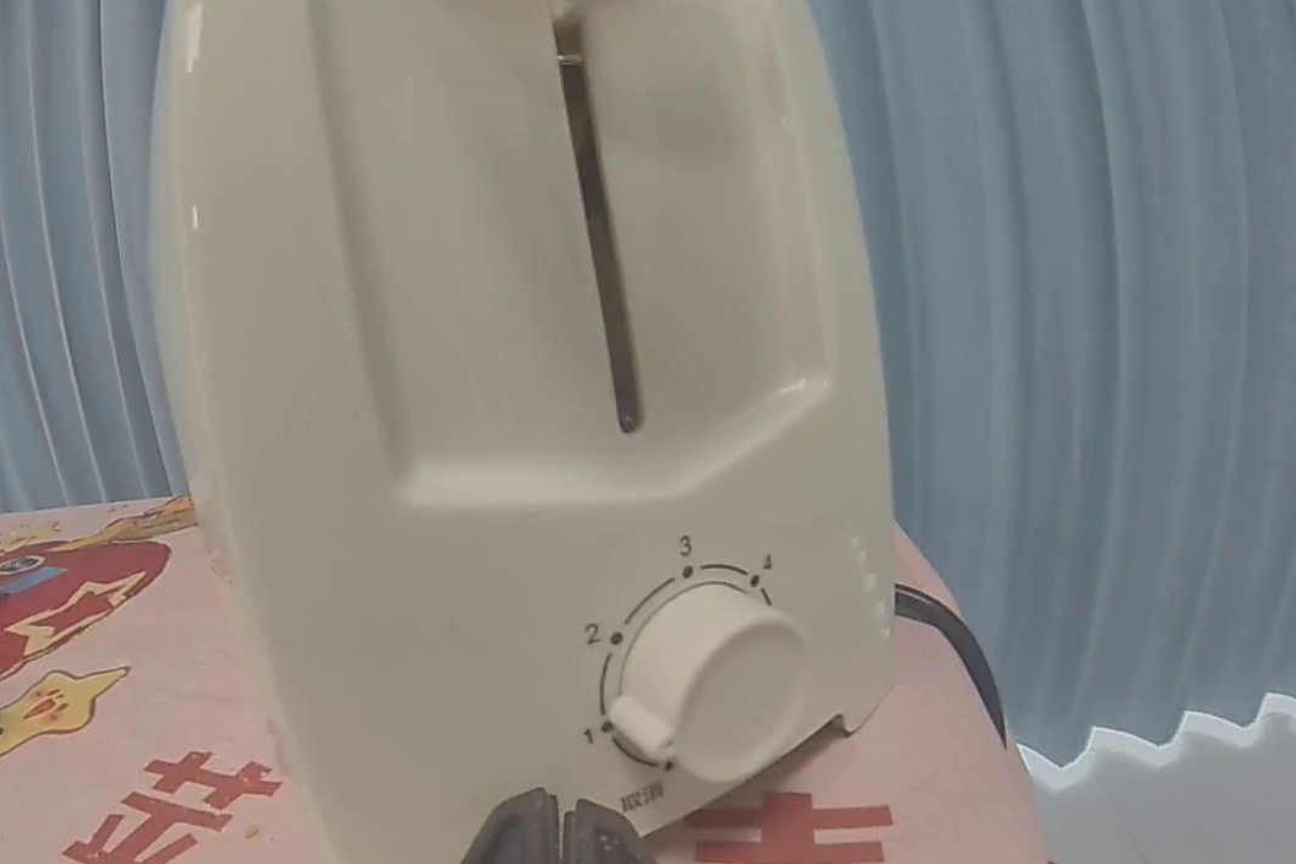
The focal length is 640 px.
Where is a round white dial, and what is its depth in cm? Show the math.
Location: (709, 691)
Opposite edges: (681, 769), (746, 593)
Apparent span = sqrt((746 - 681)^2 + (769 - 593)^2) = 188 px
Actual span: about 2.7 cm
Depth = focal length * actual span / apparent span = 640 * 2.7 / 188 = 9.2 cm
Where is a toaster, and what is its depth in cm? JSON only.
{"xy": [513, 305], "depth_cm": 8.1}
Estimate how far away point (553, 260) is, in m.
0.083
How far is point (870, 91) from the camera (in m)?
0.705
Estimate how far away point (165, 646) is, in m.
0.223
